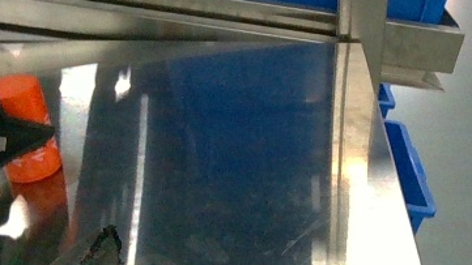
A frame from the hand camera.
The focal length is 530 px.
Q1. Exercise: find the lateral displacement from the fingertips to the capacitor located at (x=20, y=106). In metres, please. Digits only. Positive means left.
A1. 0.217

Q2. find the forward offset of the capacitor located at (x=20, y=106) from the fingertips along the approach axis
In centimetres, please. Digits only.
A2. 28.2

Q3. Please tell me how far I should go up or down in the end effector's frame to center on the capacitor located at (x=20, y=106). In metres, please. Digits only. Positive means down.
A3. 0.124

